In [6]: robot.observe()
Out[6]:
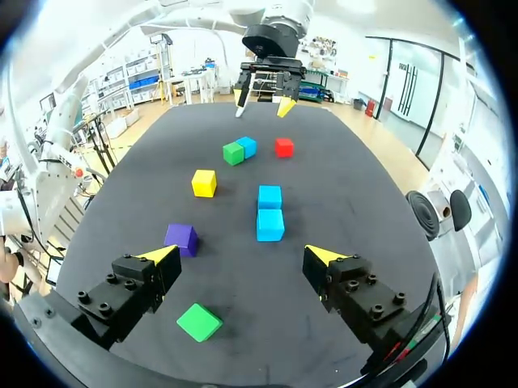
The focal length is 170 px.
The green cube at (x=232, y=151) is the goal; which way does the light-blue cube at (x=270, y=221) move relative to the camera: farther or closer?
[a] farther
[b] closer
a
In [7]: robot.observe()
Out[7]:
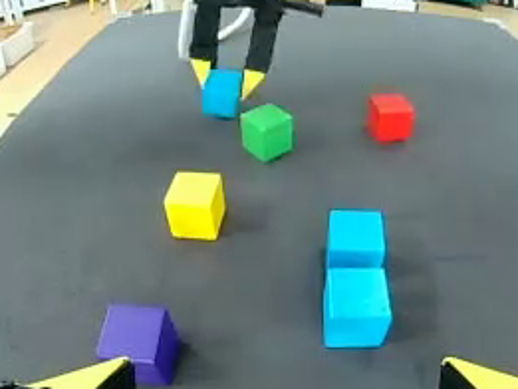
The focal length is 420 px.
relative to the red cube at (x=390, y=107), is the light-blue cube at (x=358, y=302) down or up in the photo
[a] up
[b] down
b
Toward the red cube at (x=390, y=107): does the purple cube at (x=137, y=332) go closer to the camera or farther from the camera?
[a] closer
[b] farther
b
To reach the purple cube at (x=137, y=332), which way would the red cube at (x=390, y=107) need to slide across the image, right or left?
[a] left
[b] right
a
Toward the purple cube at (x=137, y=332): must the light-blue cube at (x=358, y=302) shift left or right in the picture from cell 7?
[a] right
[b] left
b
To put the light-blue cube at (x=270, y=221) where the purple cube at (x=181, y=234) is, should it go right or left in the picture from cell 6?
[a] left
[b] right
a
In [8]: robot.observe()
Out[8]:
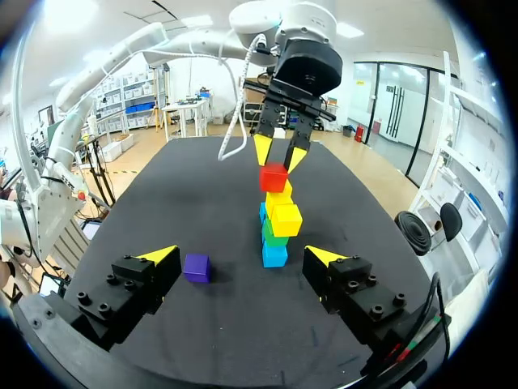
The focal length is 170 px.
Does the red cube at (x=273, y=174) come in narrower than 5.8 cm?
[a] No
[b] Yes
b
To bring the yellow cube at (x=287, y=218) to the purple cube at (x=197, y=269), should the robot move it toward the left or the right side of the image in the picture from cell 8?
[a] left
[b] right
a
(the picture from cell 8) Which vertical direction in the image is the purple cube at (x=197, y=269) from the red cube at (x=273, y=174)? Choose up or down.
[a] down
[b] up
a
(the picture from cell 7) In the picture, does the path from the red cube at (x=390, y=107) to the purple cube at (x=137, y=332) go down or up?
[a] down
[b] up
a
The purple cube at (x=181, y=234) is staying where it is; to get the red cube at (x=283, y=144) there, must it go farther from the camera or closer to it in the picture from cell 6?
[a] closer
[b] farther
a
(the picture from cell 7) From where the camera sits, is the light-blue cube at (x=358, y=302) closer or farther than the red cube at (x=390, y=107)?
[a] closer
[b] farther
a
